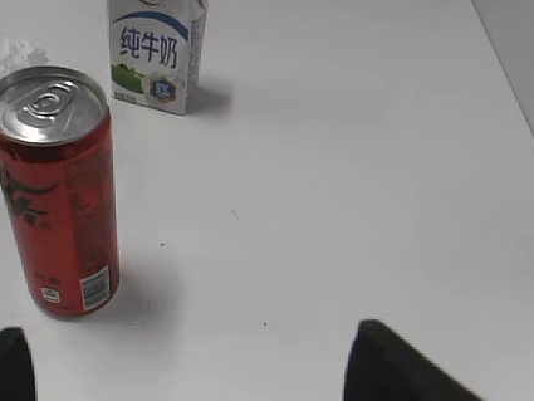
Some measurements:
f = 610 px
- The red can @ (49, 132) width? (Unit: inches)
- around 2.0 in
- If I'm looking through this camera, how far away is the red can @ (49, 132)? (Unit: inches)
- around 10.4 in
